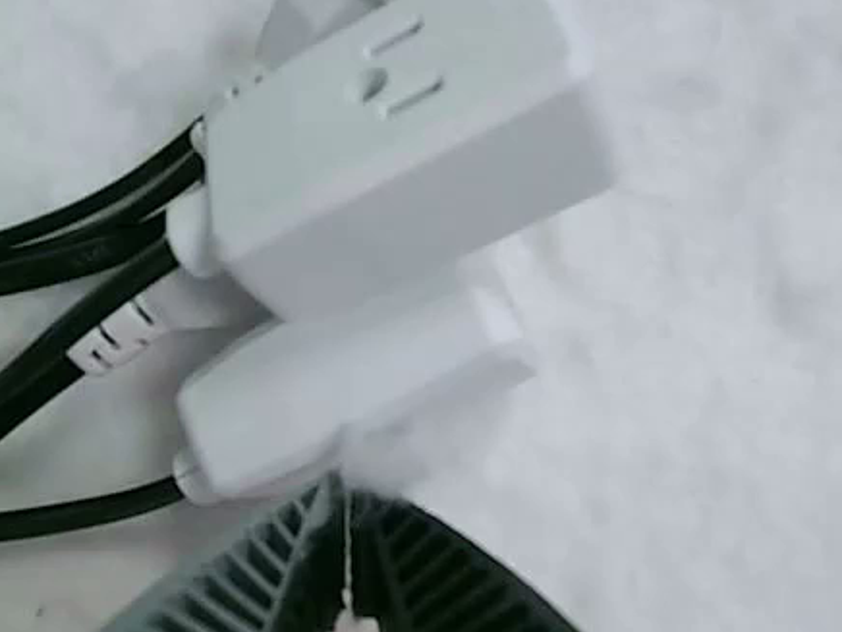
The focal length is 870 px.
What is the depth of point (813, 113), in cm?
14.2
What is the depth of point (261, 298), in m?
0.112
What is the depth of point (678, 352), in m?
0.138
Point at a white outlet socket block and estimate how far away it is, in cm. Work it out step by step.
Position in the image: (435, 126)
Edges: (211, 237), (589, 48)
Size in pixels = √((589 - 211)² + (237 - 48)²) = 423 px
Physical size ≈ 4.8 cm
Depth = focal length · physical size / size in pixels = 870 · 4.8 / 423 = 9.9 cm
